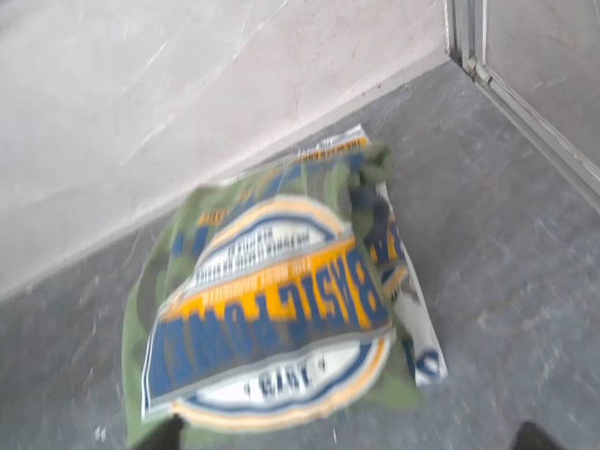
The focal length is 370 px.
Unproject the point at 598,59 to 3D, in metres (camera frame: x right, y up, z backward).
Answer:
(0.246, 0.128, -0.270)

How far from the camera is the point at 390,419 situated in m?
0.262

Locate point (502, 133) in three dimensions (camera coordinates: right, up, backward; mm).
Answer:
(200, 85, -336)

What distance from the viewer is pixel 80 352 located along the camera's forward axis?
41.7 cm

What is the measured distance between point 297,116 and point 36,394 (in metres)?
0.385

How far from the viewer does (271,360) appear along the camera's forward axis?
0.697 feet

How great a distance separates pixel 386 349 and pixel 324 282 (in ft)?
0.158

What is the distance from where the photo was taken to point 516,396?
0.769ft

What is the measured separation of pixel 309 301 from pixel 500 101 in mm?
297

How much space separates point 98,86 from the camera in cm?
38.4

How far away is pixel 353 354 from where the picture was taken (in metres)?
0.202

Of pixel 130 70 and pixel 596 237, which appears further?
pixel 130 70

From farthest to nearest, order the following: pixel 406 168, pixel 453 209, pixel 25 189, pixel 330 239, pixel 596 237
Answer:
pixel 25 189 > pixel 406 168 > pixel 453 209 > pixel 596 237 > pixel 330 239

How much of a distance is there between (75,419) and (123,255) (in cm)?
16.2

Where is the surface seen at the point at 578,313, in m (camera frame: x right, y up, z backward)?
(0.203, -0.060, -0.241)

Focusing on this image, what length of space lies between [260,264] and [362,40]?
11.55 inches

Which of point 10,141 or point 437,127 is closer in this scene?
point 437,127

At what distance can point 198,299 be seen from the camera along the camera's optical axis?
236mm

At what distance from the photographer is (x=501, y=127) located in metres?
0.340

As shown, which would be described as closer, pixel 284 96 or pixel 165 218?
pixel 284 96

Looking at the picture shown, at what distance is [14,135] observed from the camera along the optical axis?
0.404m

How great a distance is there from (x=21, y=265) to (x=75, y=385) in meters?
0.201

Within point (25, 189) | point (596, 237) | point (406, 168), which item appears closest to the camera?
point (596, 237)
